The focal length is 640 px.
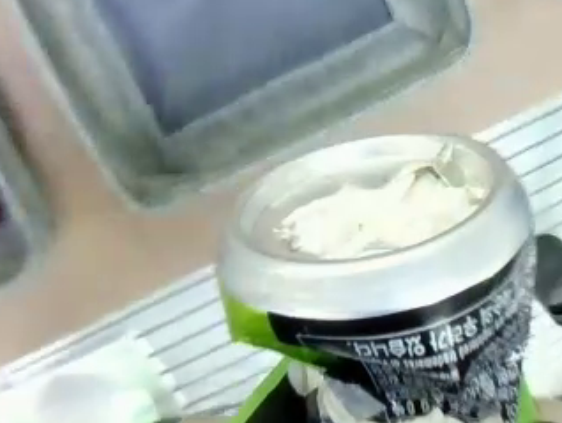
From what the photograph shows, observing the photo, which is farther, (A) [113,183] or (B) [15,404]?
(B) [15,404]

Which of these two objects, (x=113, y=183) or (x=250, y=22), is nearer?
(x=113, y=183)

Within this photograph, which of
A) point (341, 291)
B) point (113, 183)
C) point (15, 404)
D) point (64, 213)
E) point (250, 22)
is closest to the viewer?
point (341, 291)

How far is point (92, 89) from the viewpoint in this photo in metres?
0.473

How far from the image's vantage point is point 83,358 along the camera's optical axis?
74.1 cm

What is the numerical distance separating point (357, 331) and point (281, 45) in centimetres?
42.4

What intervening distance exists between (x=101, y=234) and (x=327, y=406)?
462 mm

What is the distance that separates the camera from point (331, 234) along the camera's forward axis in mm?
106

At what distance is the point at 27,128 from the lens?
1.629 ft

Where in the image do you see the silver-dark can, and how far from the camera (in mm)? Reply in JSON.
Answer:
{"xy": [377, 271], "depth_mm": 95}

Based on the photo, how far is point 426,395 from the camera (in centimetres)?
10.2

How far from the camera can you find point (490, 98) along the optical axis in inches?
21.12

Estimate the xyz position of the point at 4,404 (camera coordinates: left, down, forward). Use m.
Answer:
(0.360, 0.245, 0.751)

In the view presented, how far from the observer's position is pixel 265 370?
789mm

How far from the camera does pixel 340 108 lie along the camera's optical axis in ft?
1.600

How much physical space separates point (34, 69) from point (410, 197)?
17.56 inches

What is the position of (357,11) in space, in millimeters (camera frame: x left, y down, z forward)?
(-59, -158, 489)

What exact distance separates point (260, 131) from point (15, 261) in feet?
0.714
